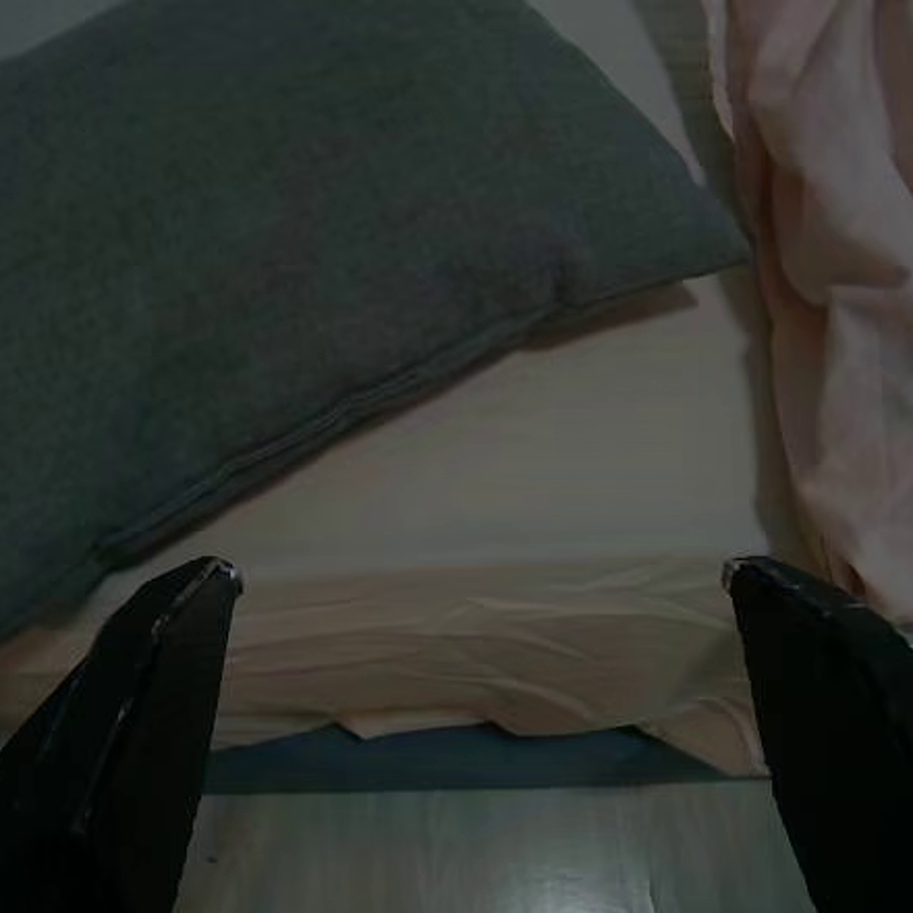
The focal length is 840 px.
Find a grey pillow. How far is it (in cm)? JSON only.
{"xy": [169, 314], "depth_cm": 31.0}
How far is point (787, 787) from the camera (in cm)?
9.3
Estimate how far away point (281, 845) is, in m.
0.732
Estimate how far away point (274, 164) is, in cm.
32.5
